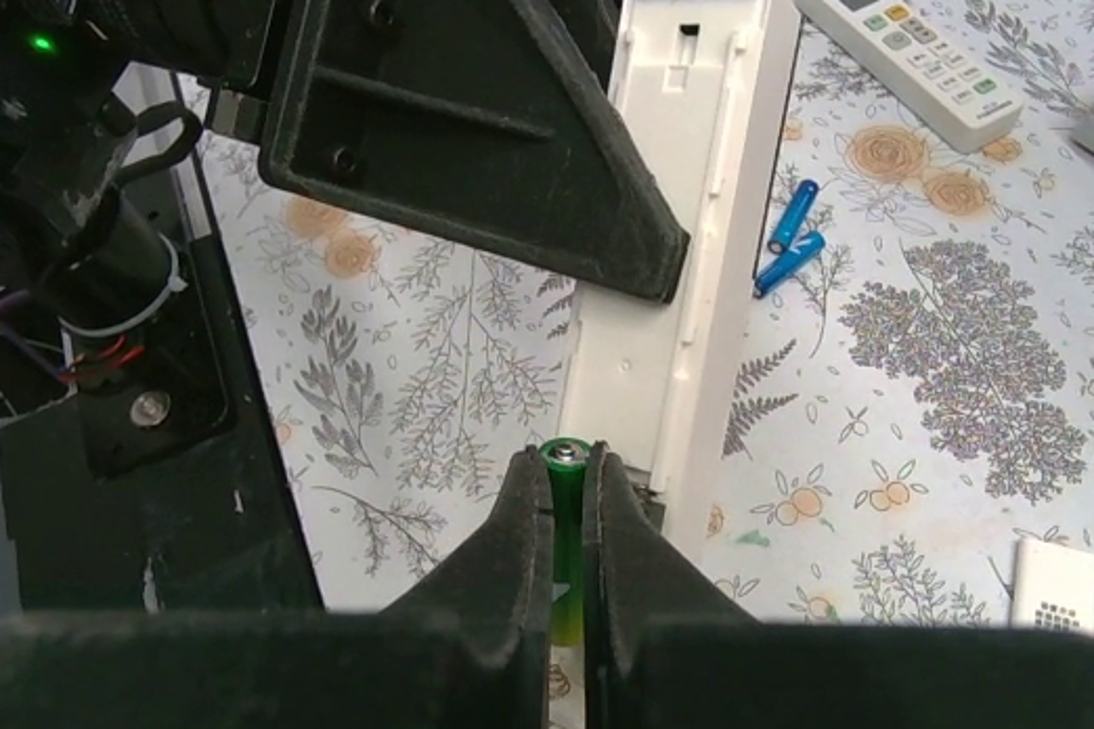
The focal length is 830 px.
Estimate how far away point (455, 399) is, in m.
0.38
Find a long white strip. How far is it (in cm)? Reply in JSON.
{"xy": [703, 65], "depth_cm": 14.3}
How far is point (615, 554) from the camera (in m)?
0.10
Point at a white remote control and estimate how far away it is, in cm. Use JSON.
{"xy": [950, 91], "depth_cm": 41.3}
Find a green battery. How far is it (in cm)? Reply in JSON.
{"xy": [564, 453], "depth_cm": 14.2}
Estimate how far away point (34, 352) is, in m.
0.43
